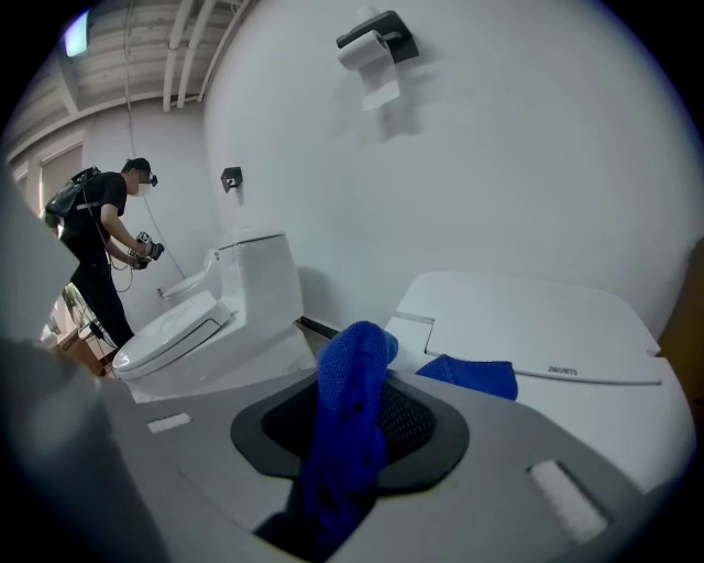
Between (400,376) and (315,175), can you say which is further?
(315,175)

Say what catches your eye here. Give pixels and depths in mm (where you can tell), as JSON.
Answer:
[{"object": "cloth", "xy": [350, 430], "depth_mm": 72}, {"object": "lid", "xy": [538, 320]}, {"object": "person", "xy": [103, 242]}]

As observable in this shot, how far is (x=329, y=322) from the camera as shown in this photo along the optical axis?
33.04 inches

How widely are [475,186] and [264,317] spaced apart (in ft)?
2.168

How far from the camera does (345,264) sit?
61.0cm

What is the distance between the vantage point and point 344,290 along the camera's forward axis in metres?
0.668

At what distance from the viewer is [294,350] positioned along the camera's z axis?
66.0cm

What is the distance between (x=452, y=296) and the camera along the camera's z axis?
211 mm

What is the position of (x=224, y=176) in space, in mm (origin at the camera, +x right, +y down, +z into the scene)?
(-841, -704, 833)

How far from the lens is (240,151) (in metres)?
0.792

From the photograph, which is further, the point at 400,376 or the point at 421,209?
the point at 421,209

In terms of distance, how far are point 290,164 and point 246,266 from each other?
1.544ft

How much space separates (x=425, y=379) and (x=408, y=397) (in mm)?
21

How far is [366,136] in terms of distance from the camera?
371mm

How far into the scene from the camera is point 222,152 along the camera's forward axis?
0.971m

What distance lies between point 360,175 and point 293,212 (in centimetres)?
37.9

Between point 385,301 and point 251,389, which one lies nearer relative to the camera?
point 251,389

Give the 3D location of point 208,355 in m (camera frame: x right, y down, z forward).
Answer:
(-0.410, 0.210, 0.366)
